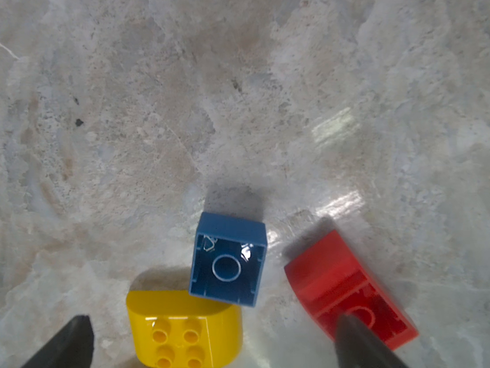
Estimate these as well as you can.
(1) If a curtain were drawn across the photo starting from the left edge, would the red sloped lego at pixel (332, 285) be hidden before the centre is?
Solution: No.
(2) If the column index for the red sloped lego at pixel (332, 285) were accidentally copied from the blue lego at pixel (232, 244), would it be too large or too small, with columns numbered left to right?
Solution: Too small.
